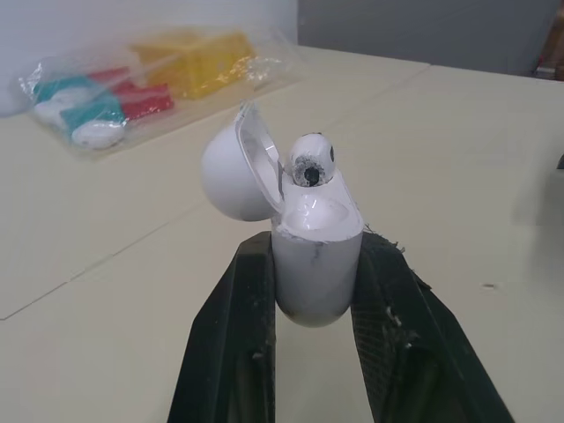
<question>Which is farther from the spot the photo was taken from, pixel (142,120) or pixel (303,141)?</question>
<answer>Pixel (142,120).</answer>
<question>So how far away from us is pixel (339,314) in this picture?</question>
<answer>8.0 centimeters.</answer>
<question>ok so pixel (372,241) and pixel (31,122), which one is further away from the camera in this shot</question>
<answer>Pixel (31,122).</answer>
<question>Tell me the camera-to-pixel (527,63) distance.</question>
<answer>88.4 centimeters.</answer>
